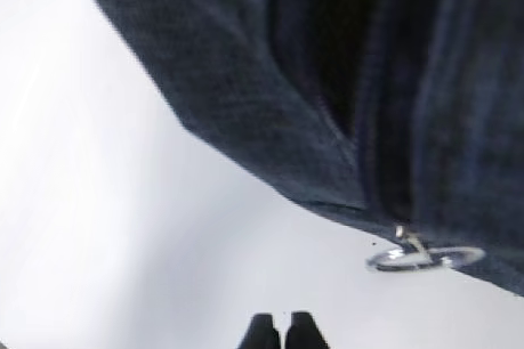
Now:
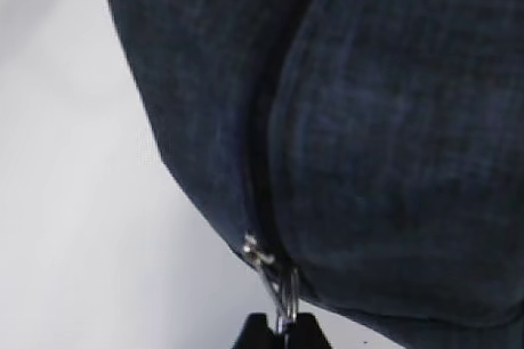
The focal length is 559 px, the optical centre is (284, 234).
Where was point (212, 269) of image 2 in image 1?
[161, 116]
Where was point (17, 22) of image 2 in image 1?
out of view
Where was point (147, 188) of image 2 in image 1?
[80, 5]
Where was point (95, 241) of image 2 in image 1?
[20, 77]
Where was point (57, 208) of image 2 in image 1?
out of view
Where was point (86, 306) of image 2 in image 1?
[13, 159]
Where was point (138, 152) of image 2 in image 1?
out of view
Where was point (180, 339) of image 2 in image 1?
[122, 204]
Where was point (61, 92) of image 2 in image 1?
out of view
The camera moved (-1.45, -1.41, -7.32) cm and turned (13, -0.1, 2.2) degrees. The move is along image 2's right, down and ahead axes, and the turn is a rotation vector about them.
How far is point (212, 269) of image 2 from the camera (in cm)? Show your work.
In image 1: (161, 116)
Lens distortion: small
Corrected for the turn = (161, 116) rotated by (-13, 0.1, -2.2) degrees = (163, 249)
Parallax in x = 163 − 212 = -49 px
Pixels from centre = 163 − 284 = -121 px
Depth = (focal length × move right − pixels from centre × move ahead) ÷ parallax = (559 × (-1.45) − (-121) × (-7.32)) ÷ (-49) = (-810.55 − 885.72) ÷ (-49) = -1696.27 ÷ (-49) = 34.6 cm
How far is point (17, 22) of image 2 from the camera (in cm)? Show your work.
In image 1: out of view, so can't triangulate
Depth by eye ≈ 54.1 cm
